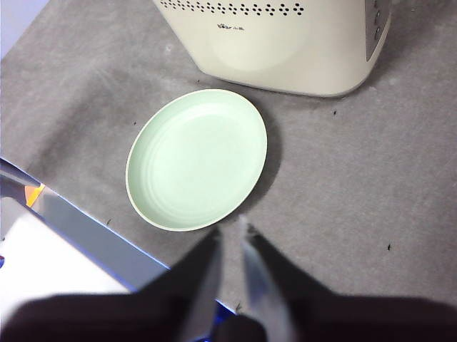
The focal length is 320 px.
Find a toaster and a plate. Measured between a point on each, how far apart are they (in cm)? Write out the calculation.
Toaster: pixel (316, 48), depth ≈ 31.7 cm
Plate: pixel (196, 162), depth ≈ 42.8 cm
Difference across the image ≈ 17.1 cm
Depth difference = 42.8 − 31.7 = 11.1 cm
Distance = √(difference across the image² + depth difference²) = √(17.1² + 11.1²) = 20.4 cm
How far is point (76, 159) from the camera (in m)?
0.52
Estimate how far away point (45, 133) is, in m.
0.58
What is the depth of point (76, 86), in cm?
60.3
